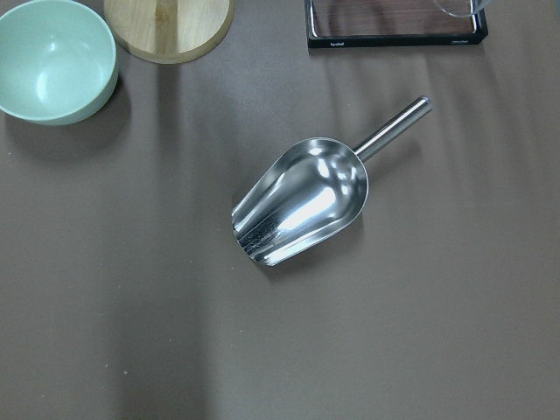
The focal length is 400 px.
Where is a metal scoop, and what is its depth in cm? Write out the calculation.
Location: (311, 192)
Endpoints: (305, 140), (363, 205)
Size in pixels = sqrt((363 - 305)^2 + (205 - 140)^2) = 87 px
Physical size: about 8.7 cm
Distance = focal length * physical size / size in pixels = 400 * 8.7 / 87 = 40.0 cm
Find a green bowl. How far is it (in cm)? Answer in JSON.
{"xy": [59, 72], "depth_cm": 44.7}
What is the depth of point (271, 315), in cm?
41.3
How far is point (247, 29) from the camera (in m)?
0.480
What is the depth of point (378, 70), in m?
0.477
